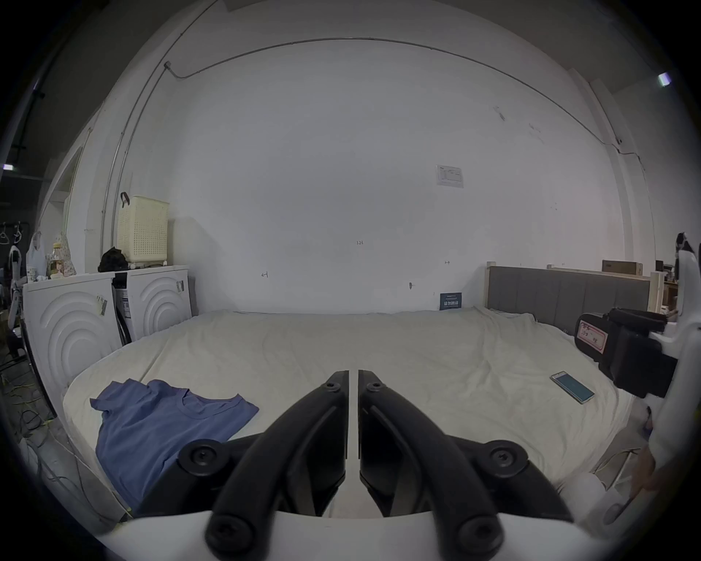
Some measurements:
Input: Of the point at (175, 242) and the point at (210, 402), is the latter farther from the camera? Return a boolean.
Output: false
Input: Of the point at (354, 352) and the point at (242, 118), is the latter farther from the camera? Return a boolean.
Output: true
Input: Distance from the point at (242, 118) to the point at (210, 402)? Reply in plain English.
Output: My estimate is 1.91 m.
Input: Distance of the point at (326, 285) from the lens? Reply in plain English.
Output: 1.34 m or so.
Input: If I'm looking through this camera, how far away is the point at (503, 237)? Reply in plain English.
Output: Looks like 1.32 m.
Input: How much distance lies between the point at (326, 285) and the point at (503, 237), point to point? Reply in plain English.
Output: Looks like 1.40 m.
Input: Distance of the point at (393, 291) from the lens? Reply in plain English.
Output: The camera is 1.35 m from the point at (393, 291).
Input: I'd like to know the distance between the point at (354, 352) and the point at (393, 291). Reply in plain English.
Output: 0.70 m
